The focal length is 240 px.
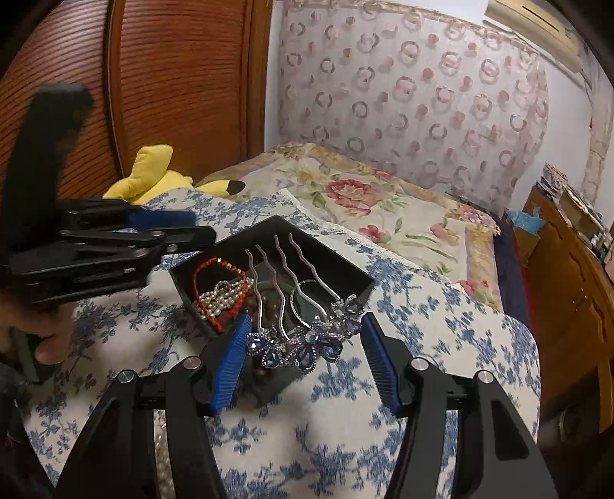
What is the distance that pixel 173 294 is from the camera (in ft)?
0.748

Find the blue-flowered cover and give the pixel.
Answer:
[422,319]

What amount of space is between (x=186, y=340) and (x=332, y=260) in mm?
158

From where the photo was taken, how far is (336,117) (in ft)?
5.690

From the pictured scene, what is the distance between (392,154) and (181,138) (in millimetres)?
1589

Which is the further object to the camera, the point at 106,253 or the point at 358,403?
the point at 358,403

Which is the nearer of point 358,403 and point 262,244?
point 358,403

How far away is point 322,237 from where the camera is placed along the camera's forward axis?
322 mm

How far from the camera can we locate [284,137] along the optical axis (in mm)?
2061

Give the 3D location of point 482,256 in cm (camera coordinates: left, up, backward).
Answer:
(-72.6, 1.1, -77.5)

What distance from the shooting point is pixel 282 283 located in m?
0.237

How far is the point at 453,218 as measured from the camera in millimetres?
956

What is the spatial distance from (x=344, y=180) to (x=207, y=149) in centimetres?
68.4

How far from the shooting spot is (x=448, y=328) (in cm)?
22.3

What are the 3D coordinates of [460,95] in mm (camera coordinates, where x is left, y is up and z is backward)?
(-1151, 1217, -1147)

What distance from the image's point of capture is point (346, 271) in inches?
8.16

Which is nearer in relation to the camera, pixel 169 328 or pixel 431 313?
pixel 169 328

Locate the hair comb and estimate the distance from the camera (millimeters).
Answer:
[306,354], 119 millimeters

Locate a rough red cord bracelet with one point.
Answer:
[204, 277]

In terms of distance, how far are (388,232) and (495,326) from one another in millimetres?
640
